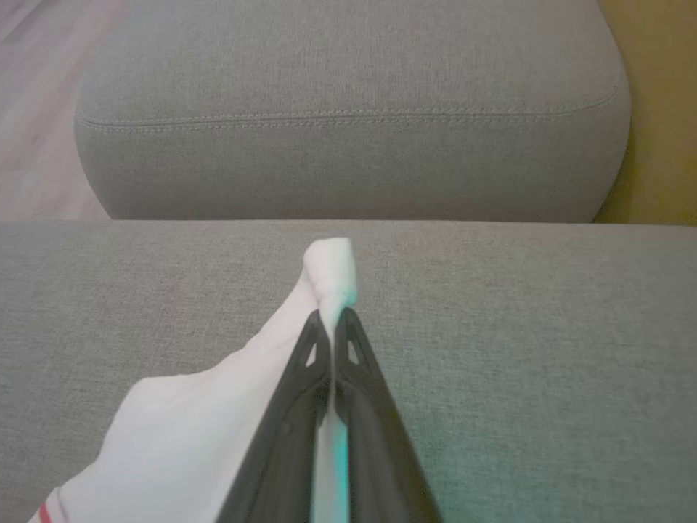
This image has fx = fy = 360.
point [255, 232] depth estimate (m): 0.202
d(point [407, 86], point [515, 91]) (m): 0.085
estimated depth of point [450, 375] (m): 0.142
point [340, 43] z-depth (m): 0.323
